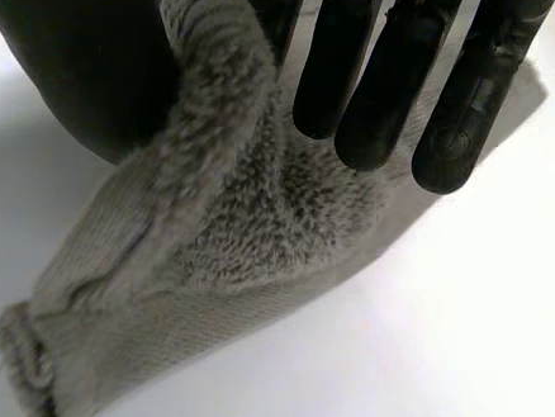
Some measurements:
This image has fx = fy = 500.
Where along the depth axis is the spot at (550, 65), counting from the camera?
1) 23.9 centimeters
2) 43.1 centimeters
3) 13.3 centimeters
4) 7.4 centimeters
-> 2
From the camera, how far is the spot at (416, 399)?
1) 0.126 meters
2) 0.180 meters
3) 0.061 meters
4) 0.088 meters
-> 2
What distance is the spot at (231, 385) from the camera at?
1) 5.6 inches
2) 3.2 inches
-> 1
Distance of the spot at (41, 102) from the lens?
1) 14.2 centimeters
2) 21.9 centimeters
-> 1
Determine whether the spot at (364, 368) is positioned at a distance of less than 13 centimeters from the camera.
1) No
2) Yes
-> 1
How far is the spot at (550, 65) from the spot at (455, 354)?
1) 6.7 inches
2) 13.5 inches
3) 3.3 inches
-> 2
